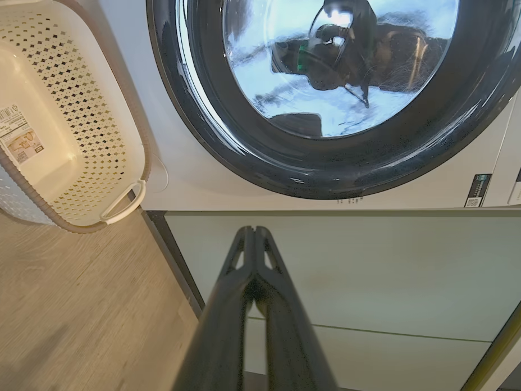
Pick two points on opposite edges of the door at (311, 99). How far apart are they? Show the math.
True size ≈ 46.3 cm
Edge pixels: (172, 99), (510, 99)
Size in pixels = 510 - 172 = 338 px
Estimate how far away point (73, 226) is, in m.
0.364
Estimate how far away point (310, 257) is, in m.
0.623
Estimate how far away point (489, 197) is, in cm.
43.3
